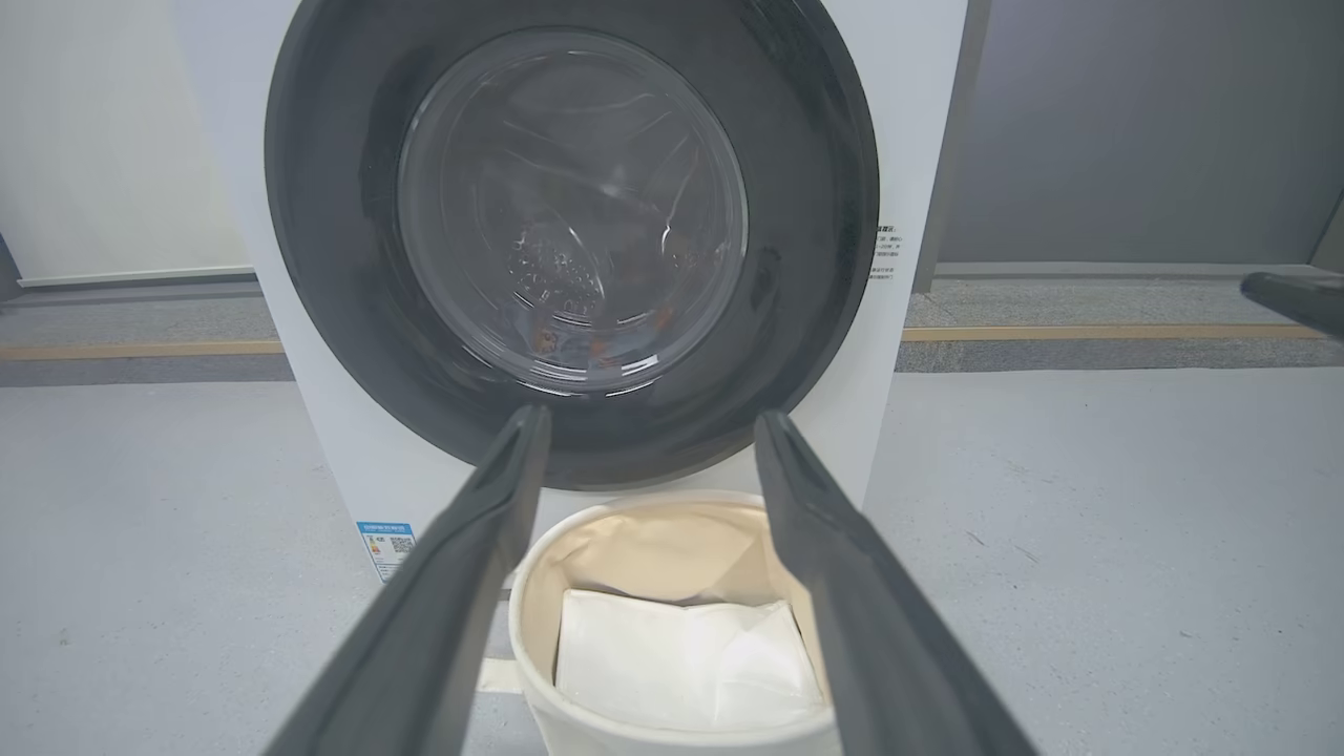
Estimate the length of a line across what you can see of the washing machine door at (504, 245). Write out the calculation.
Physical span ≈ 47.7 cm
Edge pixels: (279, 245), (873, 245)
Span in the image = 873 - 279 = 594 px
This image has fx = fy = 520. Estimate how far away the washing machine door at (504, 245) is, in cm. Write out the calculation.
Distance = focal length * physical span / span in the image = 520 * 47.7 / 594 = 41.8 cm
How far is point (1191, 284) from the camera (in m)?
1.34
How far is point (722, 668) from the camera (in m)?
0.52
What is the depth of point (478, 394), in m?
0.48
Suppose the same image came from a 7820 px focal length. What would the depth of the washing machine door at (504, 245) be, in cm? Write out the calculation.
Distance = focal length * physical span / span in the image = 7820 * 47.7 / 594 = 628.0 cm
